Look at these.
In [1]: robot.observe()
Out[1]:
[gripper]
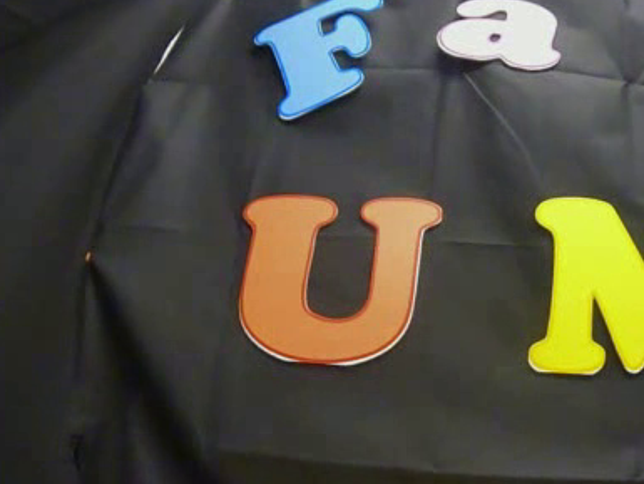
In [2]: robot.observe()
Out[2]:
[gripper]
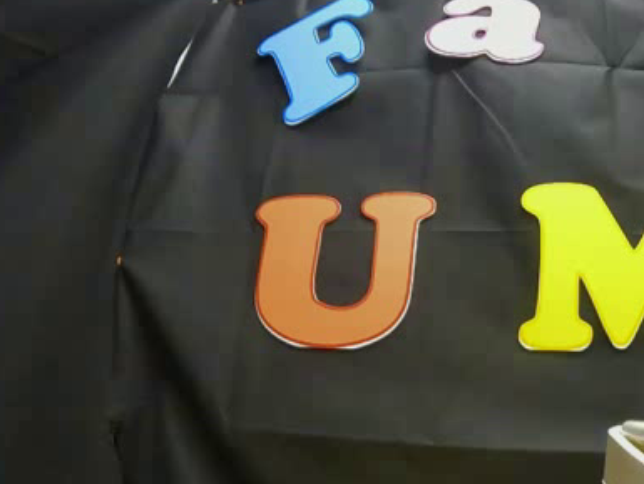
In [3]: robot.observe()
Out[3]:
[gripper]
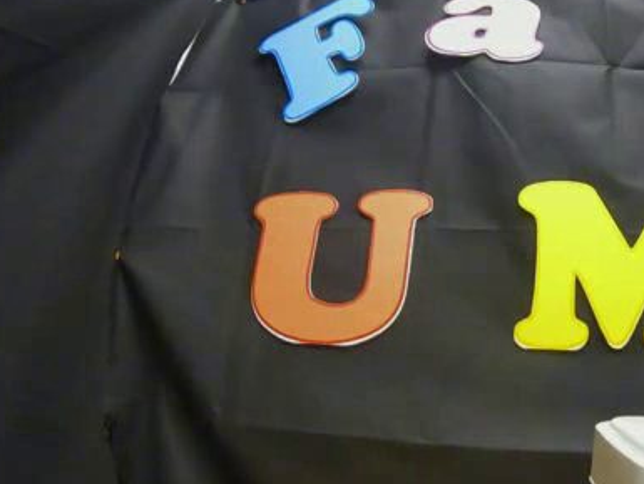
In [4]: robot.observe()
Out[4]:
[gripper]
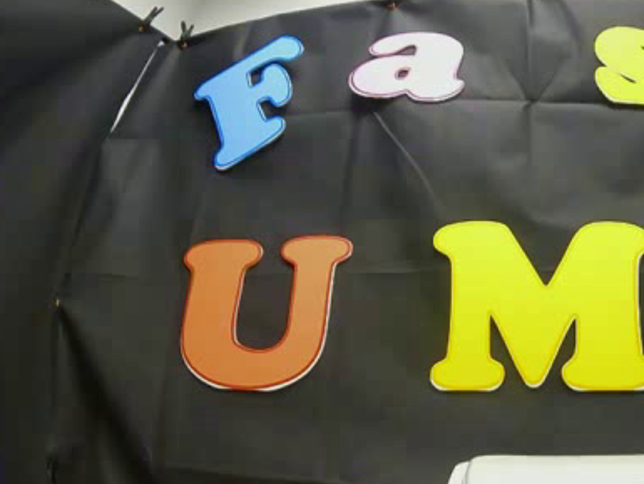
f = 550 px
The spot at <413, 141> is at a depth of ninety-four centimetres.
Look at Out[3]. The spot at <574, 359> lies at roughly sixty-eight centimetres from the camera.
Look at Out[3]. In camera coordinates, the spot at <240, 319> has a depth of eighty-eight centimetres.
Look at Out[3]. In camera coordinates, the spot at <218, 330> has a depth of eighty-eight centimetres.
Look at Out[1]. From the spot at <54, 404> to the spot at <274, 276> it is forty-one centimetres.
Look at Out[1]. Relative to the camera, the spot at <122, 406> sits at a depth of seventy-seven centimetres.
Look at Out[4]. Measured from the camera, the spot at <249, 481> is seventy-three centimetres away.
